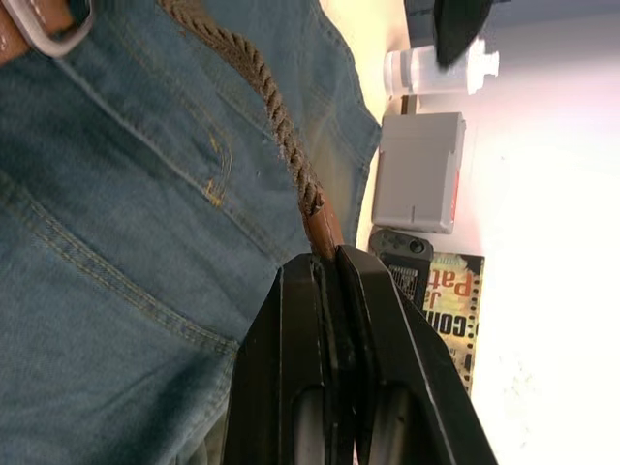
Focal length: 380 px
> Between the spot at pixel (593, 282) and the spot at pixel (301, 184), what's closest to the camera?
the spot at pixel (301, 184)
> I'd like the distance from the camera to the spot at pixel (34, 414). Round it.
about 7 inches
> Compute the depth of the spot at pixel (270, 80) in camera coordinates. Round it.
about 4 inches
